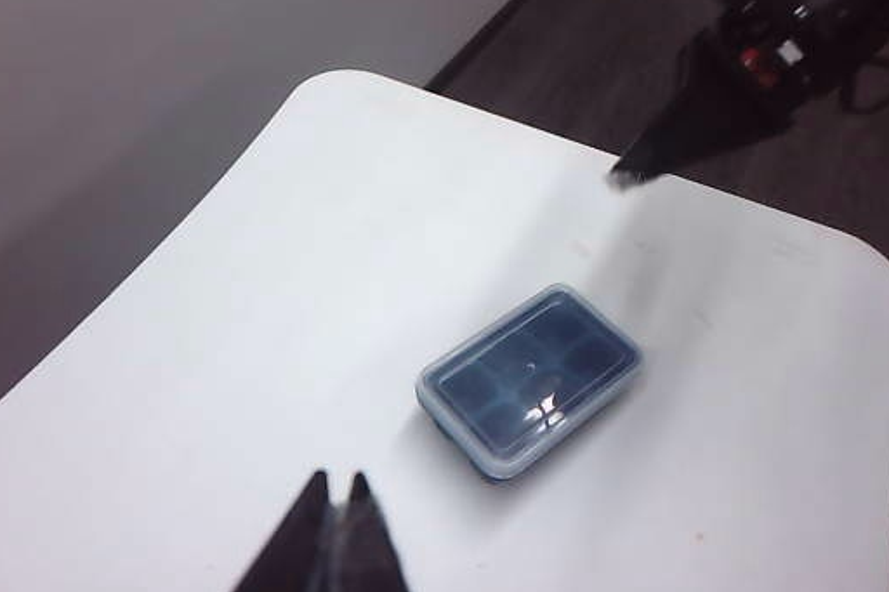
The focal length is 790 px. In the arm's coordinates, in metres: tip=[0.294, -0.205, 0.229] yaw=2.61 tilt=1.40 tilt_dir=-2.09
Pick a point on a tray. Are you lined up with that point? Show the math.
Tray: at (532, 379)
Spot straight below the gripper: below the picture
Gap right in the picture ≈ 0.058 m
Gap up in the picture ≈ 0.207 m
Picture right, in the arm's axes = (cos(yaw), sin(yaw)) = (cos(2.61), sin(2.61)) = (-0.862, 0.507)
Picture up, in the arm's axes = (-sin(yaw), cos(yaw)) = (-0.507, -0.862)
Move = gap right · picture right + gap up · picture up = 0.058 · (-0.862, 0.507) + 0.207 · (-0.507, -0.862) = (-0.155, -0.149) m
Goal = tip + move = (0.294, -0.205) + (-0.155, -0.149) = (0.139, -0.354) m
Distance to move = √((-0.155)² + (-0.149)²) = 0.215 m
Lined up (within 0.02 m)? 0.215 ≥ 0.02, so no
